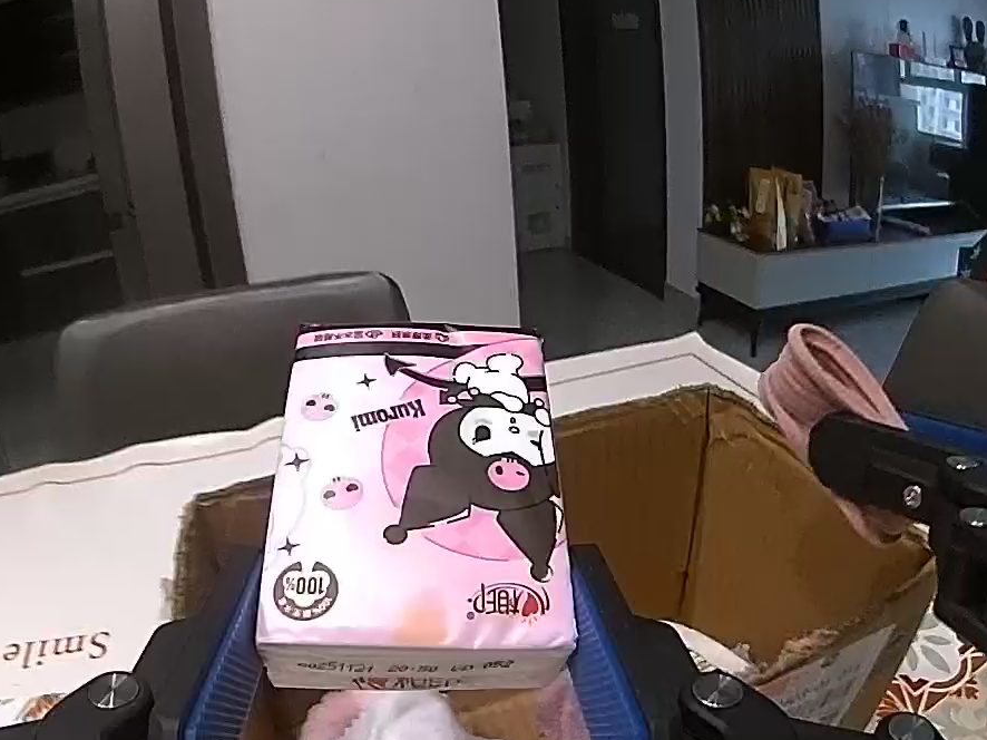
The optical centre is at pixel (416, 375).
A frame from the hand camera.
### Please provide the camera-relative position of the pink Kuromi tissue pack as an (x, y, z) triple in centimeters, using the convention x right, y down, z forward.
[0.1, 2.7, 10.7]

